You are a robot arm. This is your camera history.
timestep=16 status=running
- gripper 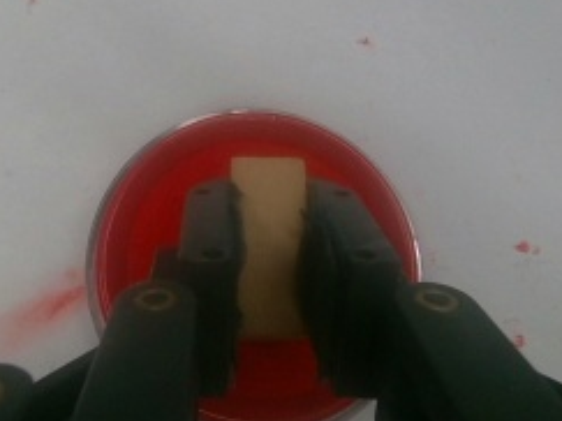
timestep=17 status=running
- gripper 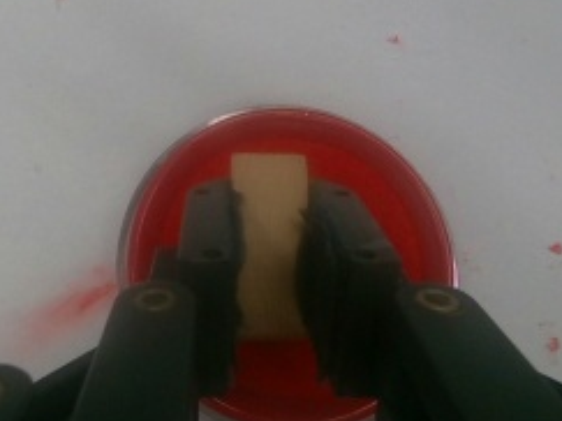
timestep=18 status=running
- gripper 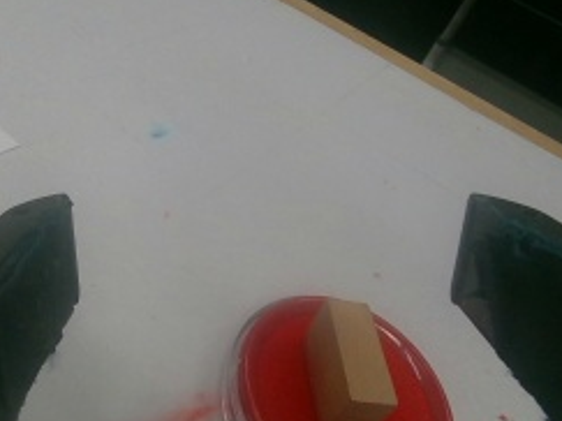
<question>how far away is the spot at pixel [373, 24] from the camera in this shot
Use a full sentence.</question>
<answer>In this image, the depth of the spot at pixel [373, 24] is roughly 1647 mm.</answer>
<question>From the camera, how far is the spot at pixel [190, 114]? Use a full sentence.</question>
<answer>From where the picture was taken, the spot at pixel [190, 114] is about 281 mm away.</answer>
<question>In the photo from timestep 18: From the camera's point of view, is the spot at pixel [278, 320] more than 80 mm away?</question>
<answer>yes</answer>
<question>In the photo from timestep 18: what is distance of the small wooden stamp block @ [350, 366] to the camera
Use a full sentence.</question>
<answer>The small wooden stamp block @ [350, 366] sits 145 mm from the camera.</answer>
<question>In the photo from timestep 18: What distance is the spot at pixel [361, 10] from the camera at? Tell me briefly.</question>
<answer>The spot at pixel [361, 10] sits 1643 mm from the camera.</answer>
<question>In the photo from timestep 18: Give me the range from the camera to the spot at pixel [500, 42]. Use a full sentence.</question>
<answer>The spot at pixel [500, 42] appears at a camera distance of 1505 mm.</answer>
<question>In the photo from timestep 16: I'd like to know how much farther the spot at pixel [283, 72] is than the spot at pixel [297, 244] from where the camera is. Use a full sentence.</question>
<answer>Measured from the camera, the spot at pixel [283, 72] sits behind the spot at pixel [297, 244] by 48 mm.</answer>
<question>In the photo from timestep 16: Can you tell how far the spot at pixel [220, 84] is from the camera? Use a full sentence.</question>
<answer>The spot at pixel [220, 84] appears at a camera distance of 145 mm.</answer>
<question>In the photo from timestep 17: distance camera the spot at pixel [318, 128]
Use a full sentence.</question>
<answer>Measured from the camera, the spot at pixel [318, 128] is 127 mm away.</answer>
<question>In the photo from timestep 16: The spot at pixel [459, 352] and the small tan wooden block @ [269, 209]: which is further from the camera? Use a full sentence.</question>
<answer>Between the spot at pixel [459, 352] and the small tan wooden block @ [269, 209], the object deeper in the scene is the small tan wooden block @ [269, 209].</answer>
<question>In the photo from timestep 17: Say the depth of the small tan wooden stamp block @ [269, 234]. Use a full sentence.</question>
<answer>The depth at the small tan wooden stamp block @ [269, 234] is 99 mm.</answer>
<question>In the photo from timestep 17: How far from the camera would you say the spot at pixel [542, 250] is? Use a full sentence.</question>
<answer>Measured from the camera, the spot at pixel [542, 250] is 145 mm away.</answer>
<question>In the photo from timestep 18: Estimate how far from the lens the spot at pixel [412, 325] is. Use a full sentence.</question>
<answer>The estimated depth of the spot at pixel [412, 325] from the camera is 227 mm.</answer>
